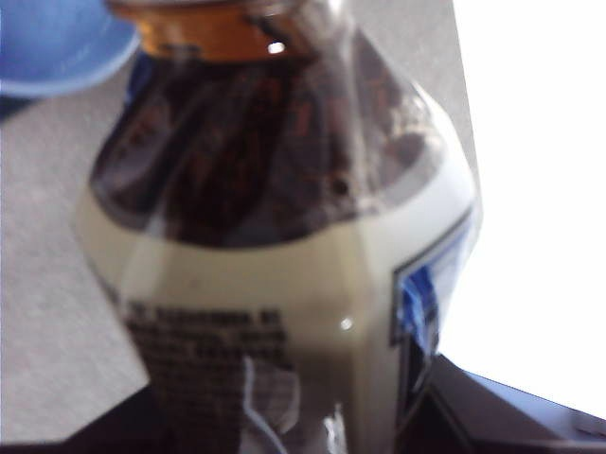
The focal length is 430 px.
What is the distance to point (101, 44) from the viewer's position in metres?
0.15

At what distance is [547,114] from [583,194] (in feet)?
0.52

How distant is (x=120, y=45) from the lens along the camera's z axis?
0.15m

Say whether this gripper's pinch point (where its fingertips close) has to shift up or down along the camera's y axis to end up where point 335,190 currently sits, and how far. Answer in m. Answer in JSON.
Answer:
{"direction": "up", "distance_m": 0.045}

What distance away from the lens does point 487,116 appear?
2.084 feet

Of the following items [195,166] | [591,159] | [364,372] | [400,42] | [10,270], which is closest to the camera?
[364,372]

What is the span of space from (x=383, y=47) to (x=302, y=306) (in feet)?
1.36

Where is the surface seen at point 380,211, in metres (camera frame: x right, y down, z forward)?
(0.034, -0.007, 0.210)

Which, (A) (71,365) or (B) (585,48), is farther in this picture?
(B) (585,48)

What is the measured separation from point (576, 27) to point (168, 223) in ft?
1.80

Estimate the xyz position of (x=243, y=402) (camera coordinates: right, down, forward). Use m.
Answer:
(-0.013, 0.034, 0.083)

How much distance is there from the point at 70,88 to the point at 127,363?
0.21 meters

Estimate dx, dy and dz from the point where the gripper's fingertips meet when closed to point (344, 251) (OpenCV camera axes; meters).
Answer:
(0.011, -0.020, 0.034)

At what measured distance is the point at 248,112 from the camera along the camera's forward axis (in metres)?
0.19

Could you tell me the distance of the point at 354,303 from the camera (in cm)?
11.4

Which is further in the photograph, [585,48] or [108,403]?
[585,48]

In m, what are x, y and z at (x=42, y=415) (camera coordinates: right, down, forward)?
(-0.154, 0.109, 0.245)

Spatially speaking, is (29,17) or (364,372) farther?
(29,17)

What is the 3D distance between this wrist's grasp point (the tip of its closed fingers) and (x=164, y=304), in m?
0.05

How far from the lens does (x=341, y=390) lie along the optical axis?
0.06 metres

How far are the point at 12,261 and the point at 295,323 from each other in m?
0.20

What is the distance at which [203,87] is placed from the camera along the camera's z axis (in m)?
0.19

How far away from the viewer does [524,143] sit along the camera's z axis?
0.64 metres

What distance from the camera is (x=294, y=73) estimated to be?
22.4cm

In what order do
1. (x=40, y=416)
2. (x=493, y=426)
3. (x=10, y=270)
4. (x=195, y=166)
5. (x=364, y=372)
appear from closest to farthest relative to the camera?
(x=493, y=426) → (x=364, y=372) → (x=195, y=166) → (x=10, y=270) → (x=40, y=416)

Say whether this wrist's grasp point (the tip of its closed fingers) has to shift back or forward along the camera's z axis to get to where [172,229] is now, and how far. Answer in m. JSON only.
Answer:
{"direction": "forward", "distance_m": 0.034}

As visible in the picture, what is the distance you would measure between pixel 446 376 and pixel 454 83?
60.7 cm
